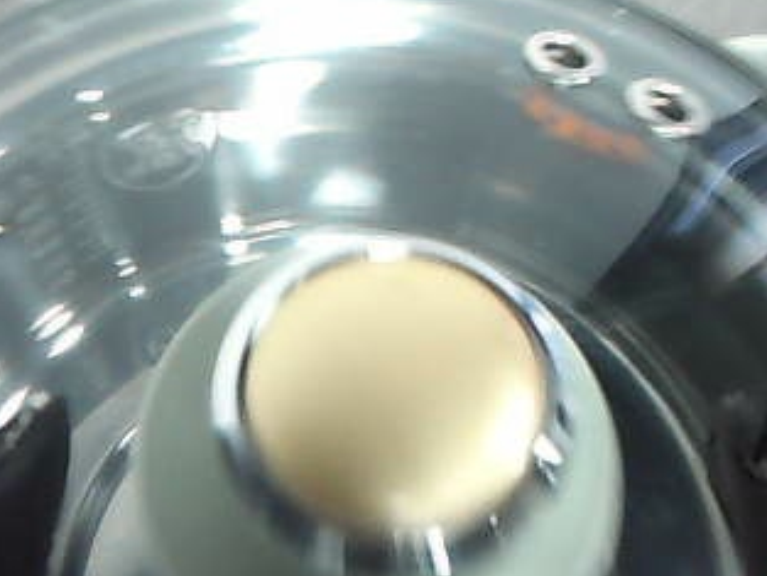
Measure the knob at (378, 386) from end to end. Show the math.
Real size ≈ 3.9 cm
Edges: (272, 312), (519, 485)
Size in pixels = √((519 − 272)² + (485 − 312)²) = 302 px
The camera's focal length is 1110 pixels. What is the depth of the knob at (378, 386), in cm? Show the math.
Distance from the camera = focal length × real size / size in pixels = 1110 × 3.9 / 302 = 14.3 cm
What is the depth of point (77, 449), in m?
0.227
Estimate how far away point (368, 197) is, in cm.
26.0
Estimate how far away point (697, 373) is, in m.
0.249
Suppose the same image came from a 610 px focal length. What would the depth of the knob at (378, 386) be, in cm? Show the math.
Distance from the camera = focal length × real size / size in pixels = 610 × 3.9 / 302 = 7.9 cm
